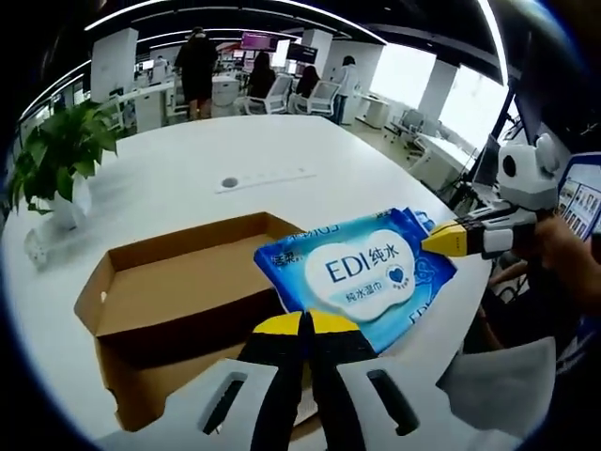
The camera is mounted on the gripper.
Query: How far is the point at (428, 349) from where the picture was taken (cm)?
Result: 25.1 cm
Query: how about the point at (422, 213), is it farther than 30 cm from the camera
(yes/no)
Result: yes
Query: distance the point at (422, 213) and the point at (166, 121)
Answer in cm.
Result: 339.2 cm
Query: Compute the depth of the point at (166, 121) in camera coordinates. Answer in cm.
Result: 218.6 cm
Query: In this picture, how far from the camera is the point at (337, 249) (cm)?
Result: 16.1 cm
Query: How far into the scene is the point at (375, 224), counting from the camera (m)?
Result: 0.186 m
